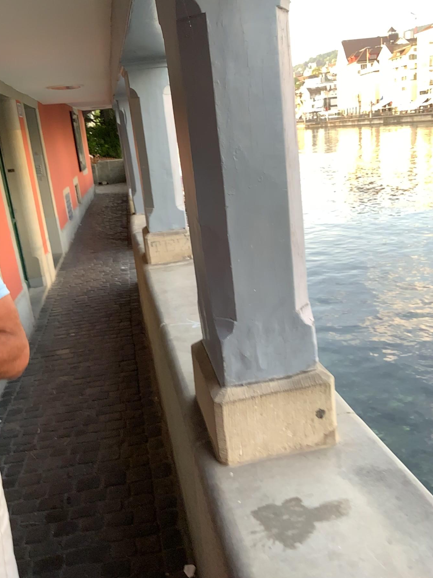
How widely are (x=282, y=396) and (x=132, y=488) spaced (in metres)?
1.34

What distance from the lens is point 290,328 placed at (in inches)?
45.4

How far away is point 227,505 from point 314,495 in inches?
7.1

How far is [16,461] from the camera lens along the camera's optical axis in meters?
2.49

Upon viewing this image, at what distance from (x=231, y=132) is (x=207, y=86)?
0.10 m

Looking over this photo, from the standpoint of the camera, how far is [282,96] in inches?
40.0

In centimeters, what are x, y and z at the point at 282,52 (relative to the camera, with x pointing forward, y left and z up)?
(99, -13, 46)

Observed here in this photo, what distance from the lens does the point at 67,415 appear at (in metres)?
2.88

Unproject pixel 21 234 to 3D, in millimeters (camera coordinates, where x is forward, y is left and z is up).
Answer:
(4667, 1763, 496)

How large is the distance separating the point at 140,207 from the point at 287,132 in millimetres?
2175

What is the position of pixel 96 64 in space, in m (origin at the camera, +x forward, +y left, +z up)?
(4.18, 0.98, 1.82)

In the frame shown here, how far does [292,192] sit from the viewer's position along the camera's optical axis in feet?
3.48

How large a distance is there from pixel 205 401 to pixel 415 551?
532 millimetres

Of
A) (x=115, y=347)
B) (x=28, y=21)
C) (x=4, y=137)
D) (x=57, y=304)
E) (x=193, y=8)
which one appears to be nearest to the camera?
(x=193, y=8)

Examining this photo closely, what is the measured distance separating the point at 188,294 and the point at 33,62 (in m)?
2.52

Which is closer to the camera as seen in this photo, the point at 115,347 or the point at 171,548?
the point at 171,548

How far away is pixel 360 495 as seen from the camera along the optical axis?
1.05 metres

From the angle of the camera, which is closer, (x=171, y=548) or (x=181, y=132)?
(x=181, y=132)

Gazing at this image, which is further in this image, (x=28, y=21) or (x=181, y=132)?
(x=28, y=21)

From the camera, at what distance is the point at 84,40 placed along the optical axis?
10.8 ft

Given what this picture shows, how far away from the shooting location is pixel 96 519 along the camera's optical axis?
2.07 metres

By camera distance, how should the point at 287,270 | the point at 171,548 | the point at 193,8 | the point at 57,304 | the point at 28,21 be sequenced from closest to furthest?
the point at 193,8 < the point at 287,270 < the point at 171,548 < the point at 28,21 < the point at 57,304

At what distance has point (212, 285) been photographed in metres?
1.13
